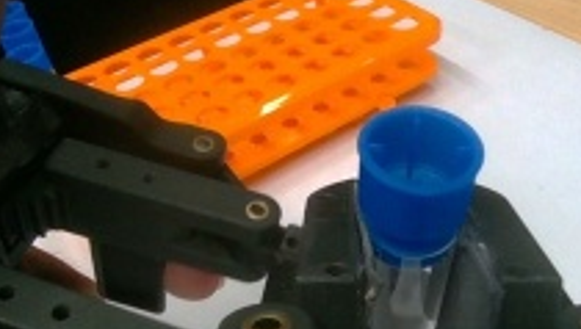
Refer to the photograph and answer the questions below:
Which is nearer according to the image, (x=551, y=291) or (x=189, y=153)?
(x=551, y=291)

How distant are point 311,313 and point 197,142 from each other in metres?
0.048

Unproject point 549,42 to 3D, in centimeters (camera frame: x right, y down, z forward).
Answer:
(18.3, -8.6, 41.5)

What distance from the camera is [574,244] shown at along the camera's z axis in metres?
0.280

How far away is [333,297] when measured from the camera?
9.3 centimetres

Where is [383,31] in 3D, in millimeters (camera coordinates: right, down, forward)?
(57, -81, 370)

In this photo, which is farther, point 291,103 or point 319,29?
point 319,29

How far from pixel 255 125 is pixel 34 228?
21.3 centimetres

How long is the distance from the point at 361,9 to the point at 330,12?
2.1 cm

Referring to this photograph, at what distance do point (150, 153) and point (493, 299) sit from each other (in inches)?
2.89

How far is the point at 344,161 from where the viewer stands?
1.169 ft

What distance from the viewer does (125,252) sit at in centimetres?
14.0

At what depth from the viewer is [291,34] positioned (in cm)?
38.2

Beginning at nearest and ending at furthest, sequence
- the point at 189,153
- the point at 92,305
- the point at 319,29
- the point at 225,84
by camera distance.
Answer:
the point at 92,305, the point at 189,153, the point at 225,84, the point at 319,29

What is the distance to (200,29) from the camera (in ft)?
1.345

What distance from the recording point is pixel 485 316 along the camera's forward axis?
89 mm

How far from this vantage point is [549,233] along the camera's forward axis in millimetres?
289

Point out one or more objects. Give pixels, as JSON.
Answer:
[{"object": "blue cap", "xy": [421, 181]}]
